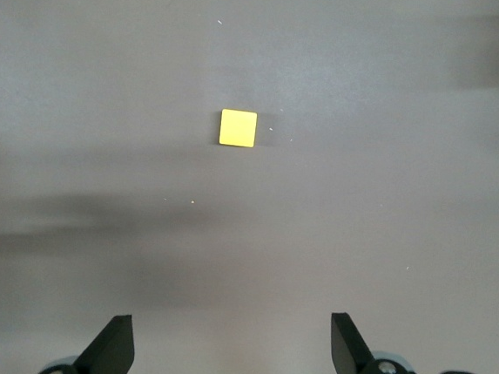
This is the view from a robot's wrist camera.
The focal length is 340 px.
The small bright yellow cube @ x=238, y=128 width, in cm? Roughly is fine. 5 centimetres
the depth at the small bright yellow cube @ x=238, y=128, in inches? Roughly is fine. 19 inches
